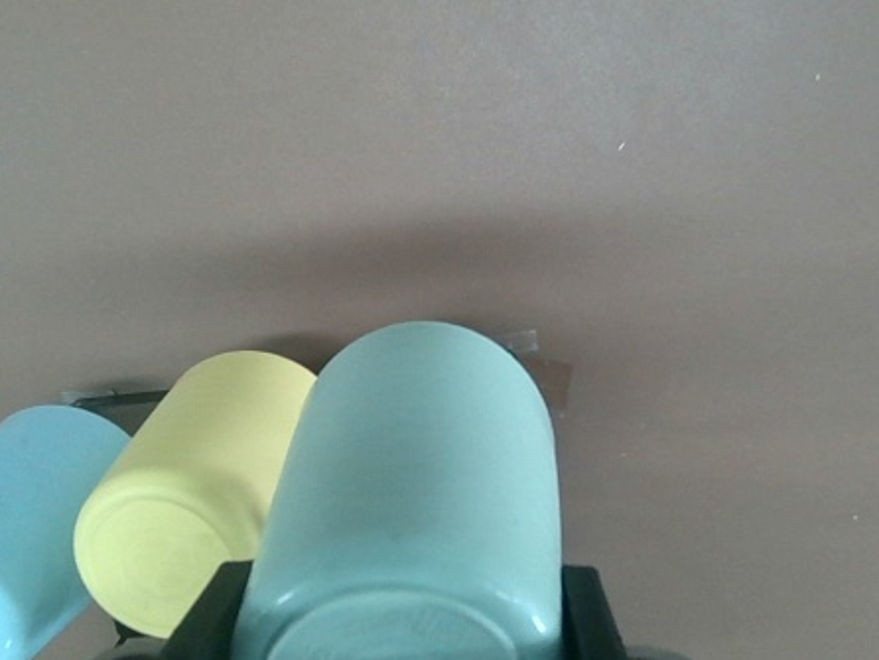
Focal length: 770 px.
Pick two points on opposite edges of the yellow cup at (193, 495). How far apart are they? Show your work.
Physical span ~ 10.1 cm
Edge pixels: (107, 611), (294, 362)
Span in pixels = sqrt((294 - 107)**2 + (611 - 362)**2) = 311 px
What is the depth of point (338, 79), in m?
0.339
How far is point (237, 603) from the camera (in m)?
0.139
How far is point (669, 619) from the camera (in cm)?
39.7
